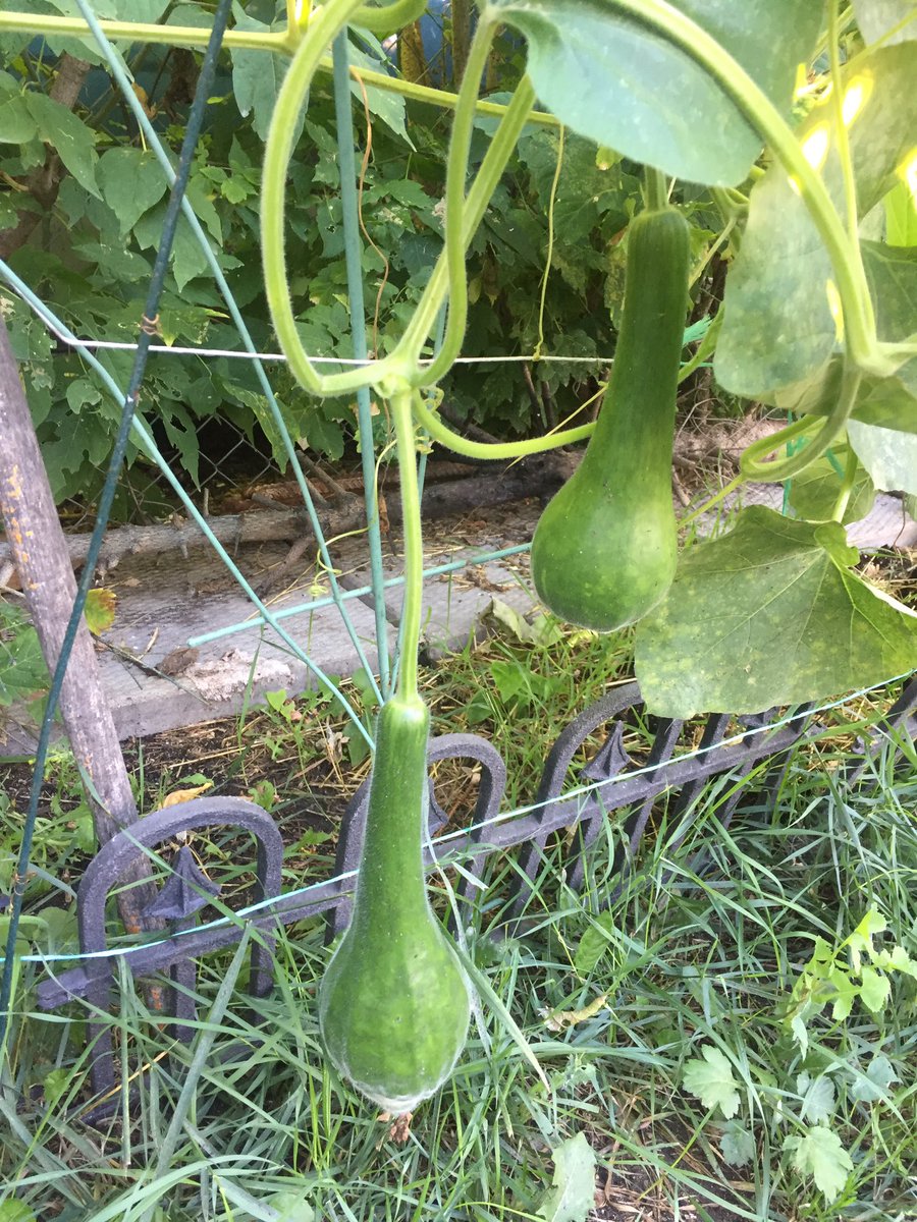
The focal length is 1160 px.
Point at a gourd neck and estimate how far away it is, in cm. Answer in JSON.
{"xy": [395, 819], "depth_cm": 70.7}
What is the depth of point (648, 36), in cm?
53.2
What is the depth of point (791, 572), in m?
0.979
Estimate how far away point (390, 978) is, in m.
0.735
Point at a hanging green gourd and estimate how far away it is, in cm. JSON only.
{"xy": [391, 902], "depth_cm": 72.9}
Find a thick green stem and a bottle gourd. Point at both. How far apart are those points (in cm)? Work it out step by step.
Thick green stem: pixel (411, 543), depth ~ 63.2 cm
Bottle gourd: pixel (624, 453), depth ~ 77.5 cm
Gap in the image plane ~ 15.2 cm
Depth gap = 77.5 - 63.2 = 14.3 cm
Straight-line distance = sqrt(gap in the image plane**2 + depth gap**2) = sqrt(15.2**2 + 14.3**2) = 20.9 cm
